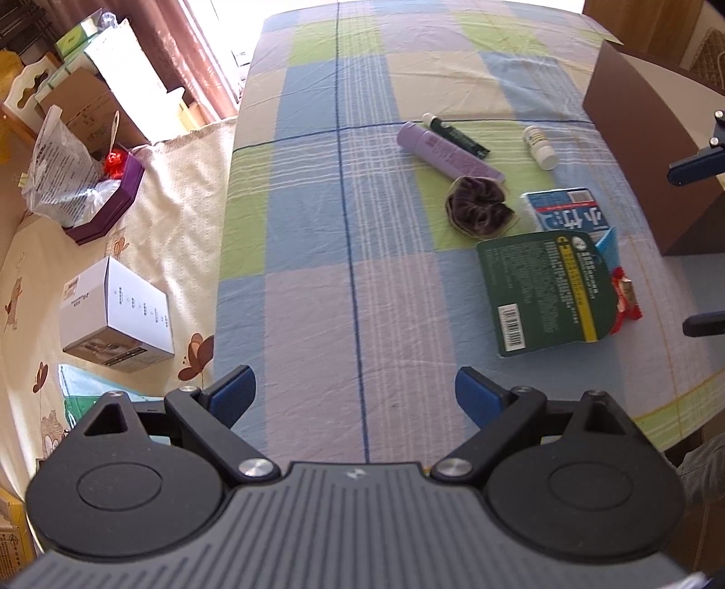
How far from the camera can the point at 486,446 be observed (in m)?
0.067

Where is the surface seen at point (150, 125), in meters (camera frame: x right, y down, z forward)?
(-0.694, -0.555, 0.892)

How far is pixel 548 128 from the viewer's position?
32.9 cm

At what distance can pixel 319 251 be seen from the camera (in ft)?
0.964

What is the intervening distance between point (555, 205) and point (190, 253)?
644 mm

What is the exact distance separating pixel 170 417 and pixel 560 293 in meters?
0.249

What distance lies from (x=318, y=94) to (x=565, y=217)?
13.01 inches

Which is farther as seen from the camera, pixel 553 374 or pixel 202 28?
pixel 202 28

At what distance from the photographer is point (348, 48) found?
1.415 feet

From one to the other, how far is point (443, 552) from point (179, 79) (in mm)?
1677

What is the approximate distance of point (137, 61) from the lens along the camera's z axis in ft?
2.650

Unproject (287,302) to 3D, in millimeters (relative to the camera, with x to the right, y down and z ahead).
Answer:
(-57, 11, 277)

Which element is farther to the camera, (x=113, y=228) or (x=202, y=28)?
(x=202, y=28)

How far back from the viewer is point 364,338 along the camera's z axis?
0.847 ft

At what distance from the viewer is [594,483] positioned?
0.046m

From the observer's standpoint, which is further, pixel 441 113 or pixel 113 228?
pixel 113 228

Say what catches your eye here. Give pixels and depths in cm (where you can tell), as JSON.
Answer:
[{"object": "green card", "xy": [546, 290], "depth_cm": 22.1}, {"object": "brown box", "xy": [643, 149]}, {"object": "blue pack", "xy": [562, 210], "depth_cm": 25.0}, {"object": "purple tube", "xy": [446, 152], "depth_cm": 29.9}, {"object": "red wrapper", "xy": [627, 296], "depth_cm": 20.6}, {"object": "white bottle", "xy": [540, 147], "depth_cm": 29.4}]

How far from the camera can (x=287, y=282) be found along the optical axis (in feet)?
0.934
